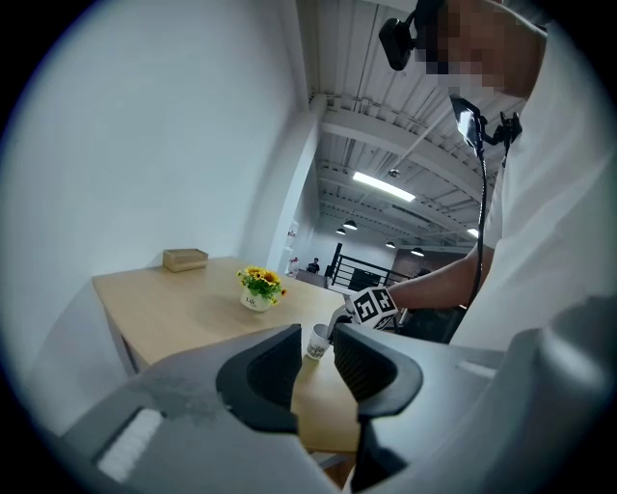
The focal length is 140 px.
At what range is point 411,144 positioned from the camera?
126.4 cm

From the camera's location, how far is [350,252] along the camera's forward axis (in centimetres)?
366.2

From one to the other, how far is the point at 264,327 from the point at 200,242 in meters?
0.664

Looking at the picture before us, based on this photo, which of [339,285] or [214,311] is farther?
[339,285]

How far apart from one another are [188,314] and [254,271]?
265mm

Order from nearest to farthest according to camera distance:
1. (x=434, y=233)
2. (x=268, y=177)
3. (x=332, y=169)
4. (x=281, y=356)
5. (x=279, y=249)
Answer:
(x=281, y=356) → (x=268, y=177) → (x=279, y=249) → (x=332, y=169) → (x=434, y=233)

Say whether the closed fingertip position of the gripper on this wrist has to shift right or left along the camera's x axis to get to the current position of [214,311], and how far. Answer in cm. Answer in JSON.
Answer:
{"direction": "left", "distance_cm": 32.2}

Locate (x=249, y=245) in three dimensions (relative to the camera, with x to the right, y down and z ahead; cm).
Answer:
(-56.8, -3.1, 129.0)

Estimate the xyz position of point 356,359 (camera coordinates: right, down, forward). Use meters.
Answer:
(0.028, 0.068, 0.074)

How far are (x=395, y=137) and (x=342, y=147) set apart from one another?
95.0 cm

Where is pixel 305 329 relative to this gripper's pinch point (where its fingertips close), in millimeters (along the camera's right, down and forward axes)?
(-28, 244, 386)

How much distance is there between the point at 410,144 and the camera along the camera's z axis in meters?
1.266

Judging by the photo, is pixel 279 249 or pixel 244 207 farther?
pixel 279 249

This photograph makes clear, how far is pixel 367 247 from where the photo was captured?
11.918 ft

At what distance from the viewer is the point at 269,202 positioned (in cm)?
127.3

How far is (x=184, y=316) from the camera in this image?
1.046 feet

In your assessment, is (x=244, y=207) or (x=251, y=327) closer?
(x=251, y=327)

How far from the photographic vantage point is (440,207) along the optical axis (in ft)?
7.908

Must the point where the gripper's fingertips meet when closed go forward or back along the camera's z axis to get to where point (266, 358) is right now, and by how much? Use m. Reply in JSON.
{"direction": "back", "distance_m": 0.047}

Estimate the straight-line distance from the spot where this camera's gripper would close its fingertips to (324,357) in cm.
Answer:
38.6

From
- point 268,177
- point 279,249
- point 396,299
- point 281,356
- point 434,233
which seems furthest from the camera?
point 434,233

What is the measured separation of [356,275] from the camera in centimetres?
336.3

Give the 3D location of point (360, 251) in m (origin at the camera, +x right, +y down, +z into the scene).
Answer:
(1.280, 0.064, 3.646)

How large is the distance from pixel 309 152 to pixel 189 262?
1.522m

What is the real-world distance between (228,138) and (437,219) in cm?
391.7

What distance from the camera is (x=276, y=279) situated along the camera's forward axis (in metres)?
0.529

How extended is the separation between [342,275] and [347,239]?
92.2 centimetres
